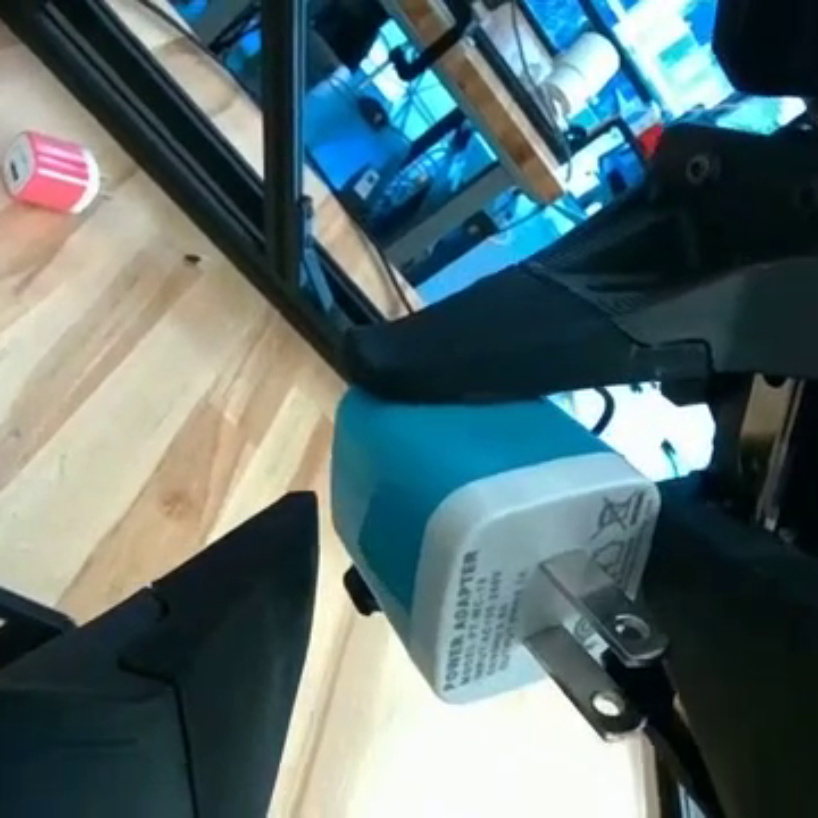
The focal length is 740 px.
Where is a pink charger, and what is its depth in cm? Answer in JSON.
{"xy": [48, 169], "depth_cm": 36.5}
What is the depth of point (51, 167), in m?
0.366
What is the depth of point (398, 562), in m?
0.093
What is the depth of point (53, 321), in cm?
35.3
